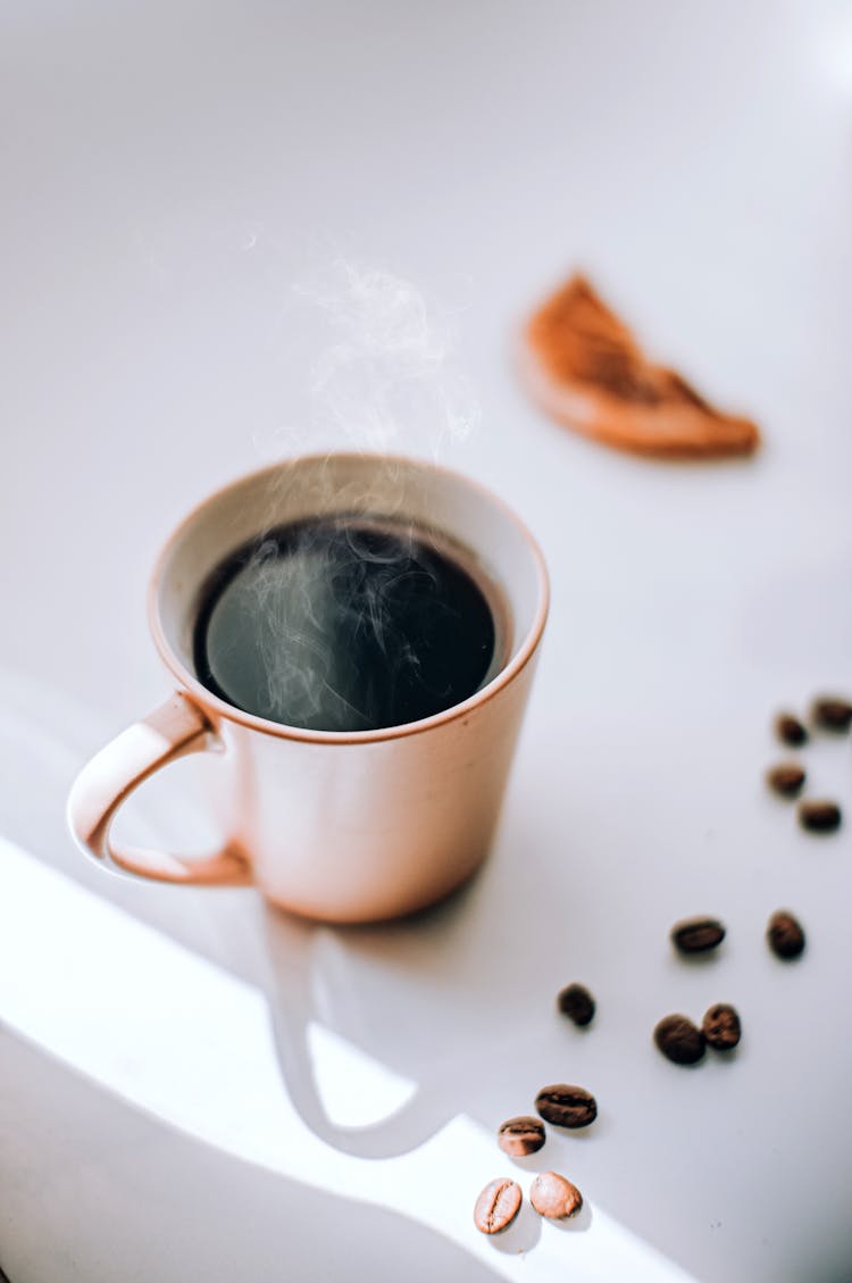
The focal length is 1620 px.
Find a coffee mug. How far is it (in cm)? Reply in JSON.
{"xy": [318, 776], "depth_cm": 32.3}
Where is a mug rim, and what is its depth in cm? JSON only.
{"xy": [348, 735], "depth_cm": 31.5}
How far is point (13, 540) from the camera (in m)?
0.459
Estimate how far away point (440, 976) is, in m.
0.371
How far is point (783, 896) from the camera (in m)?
0.388
